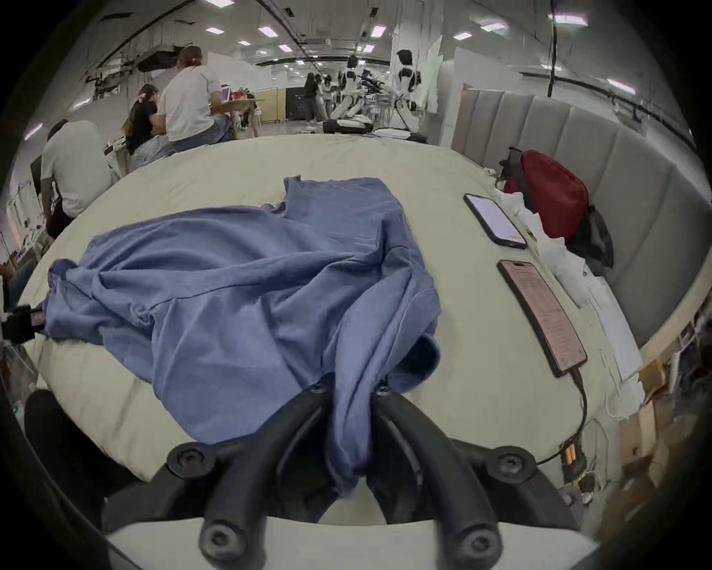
- nearer of the point at (211, 313) and the point at (319, 398): The point at (319, 398).
- the point at (319, 398) to the point at (300, 241) straight line: 170 mm.
- the point at (348, 367) ↔ the point at (211, 313) distance: 114 mm.
- camera distance the point at (425, 225) minus the point at (195, 287): 131 mm.
- the point at (425, 225) → the point at (512, 149) length: 422 mm.
- nearer of the point at (300, 241) and the point at (512, 149): The point at (300, 241).
